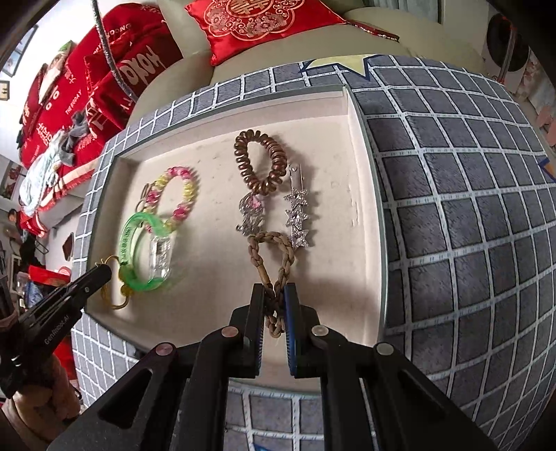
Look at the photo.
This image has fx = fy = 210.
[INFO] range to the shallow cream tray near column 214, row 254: 163 mm
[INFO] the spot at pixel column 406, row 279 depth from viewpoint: 120 mm
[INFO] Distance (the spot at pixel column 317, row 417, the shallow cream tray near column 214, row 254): 150 mm
